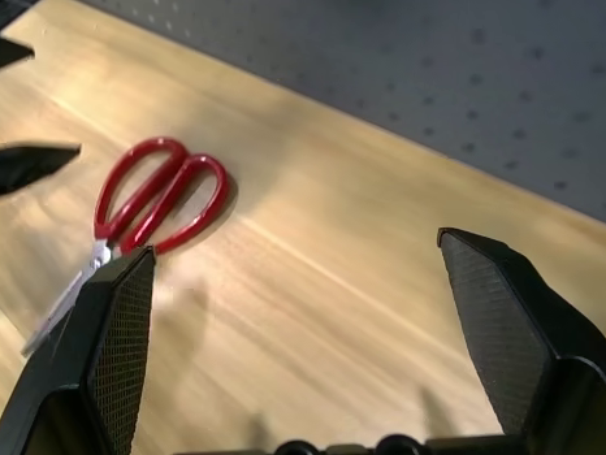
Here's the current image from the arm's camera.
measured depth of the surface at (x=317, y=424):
23.7 cm
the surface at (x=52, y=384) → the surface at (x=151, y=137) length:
31.5 cm
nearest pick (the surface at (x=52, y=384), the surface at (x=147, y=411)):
the surface at (x=52, y=384)
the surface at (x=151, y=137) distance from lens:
37.0 cm
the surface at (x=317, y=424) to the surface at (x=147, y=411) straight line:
8.6 cm
